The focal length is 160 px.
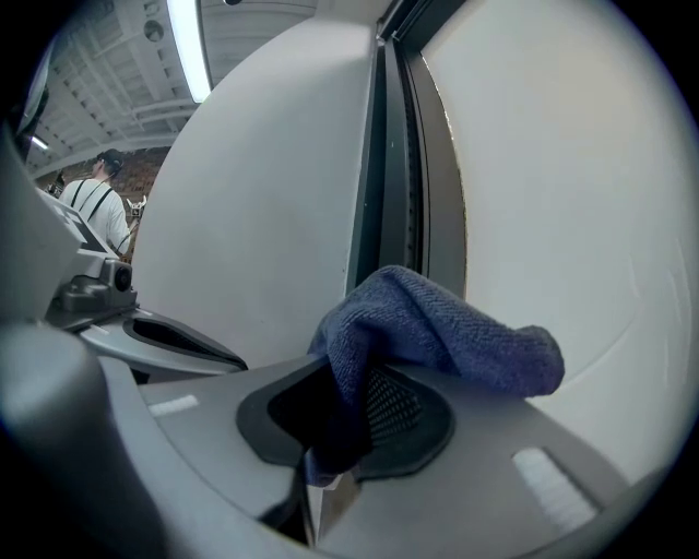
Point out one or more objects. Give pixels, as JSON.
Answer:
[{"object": "person", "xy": [93, 206]}, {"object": "blue cloth", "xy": [437, 332]}]

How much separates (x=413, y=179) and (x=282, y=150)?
0.175 m

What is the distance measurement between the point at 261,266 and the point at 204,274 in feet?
0.221

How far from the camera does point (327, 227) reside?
0.195 m

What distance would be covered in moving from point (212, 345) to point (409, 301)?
0.126 meters

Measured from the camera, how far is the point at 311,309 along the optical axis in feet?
0.611

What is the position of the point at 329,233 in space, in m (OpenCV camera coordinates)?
(-0.023, -0.052, 0.196)

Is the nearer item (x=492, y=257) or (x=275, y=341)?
(x=492, y=257)

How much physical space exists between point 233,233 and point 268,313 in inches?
3.93

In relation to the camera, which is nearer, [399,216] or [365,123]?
[399,216]

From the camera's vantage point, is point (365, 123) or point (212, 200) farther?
point (365, 123)

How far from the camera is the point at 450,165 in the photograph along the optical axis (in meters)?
0.150

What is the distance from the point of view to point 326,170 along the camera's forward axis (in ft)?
0.646

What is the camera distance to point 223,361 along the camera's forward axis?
81mm

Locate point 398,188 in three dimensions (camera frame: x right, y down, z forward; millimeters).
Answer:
(44, -77, 132)

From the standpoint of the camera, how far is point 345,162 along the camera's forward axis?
0.206 m

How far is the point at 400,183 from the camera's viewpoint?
0.425ft

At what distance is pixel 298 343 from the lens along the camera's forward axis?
18.0cm
